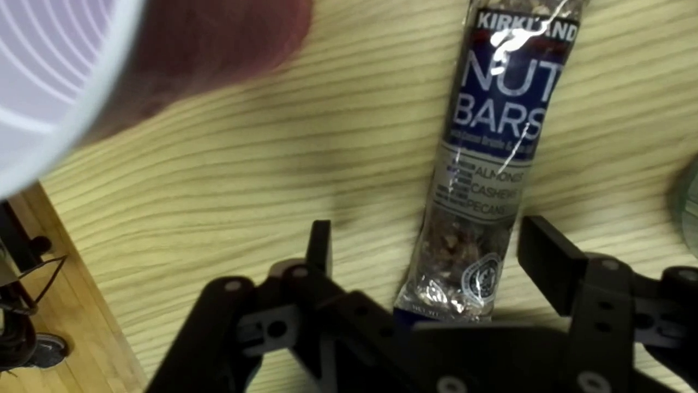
(1) Point to a nut bar, then give the depth in cm.
Solution: x=474, y=180, 14.2 cm
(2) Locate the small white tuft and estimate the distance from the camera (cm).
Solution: no small white tuft in view
